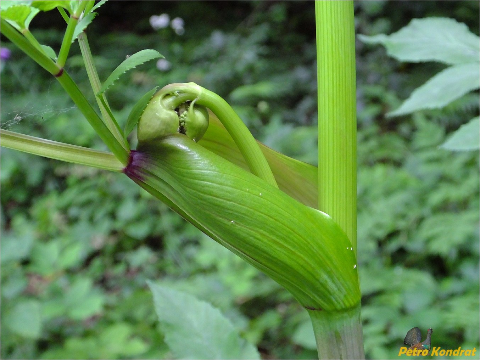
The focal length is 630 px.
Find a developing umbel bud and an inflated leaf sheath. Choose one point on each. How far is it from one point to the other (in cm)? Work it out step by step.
Developing umbel bud: at (172, 120), depth ≈ 27.9 cm
Inflated leaf sheath: at (251, 220), depth ≈ 27.8 cm
Offset in the image plane ≈ 5.6 cm
Depth offset = 27.9 - 27.8 = 0.1 cm
Straight-line distance = √(offset in the image plane² + depth offset²) = √(5.6² + 0.1²) = 5.6 cm
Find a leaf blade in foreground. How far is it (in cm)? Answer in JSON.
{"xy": [129, 66], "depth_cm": 26.2}
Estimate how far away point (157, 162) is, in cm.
28.0
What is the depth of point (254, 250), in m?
0.280
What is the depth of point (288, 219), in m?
0.282
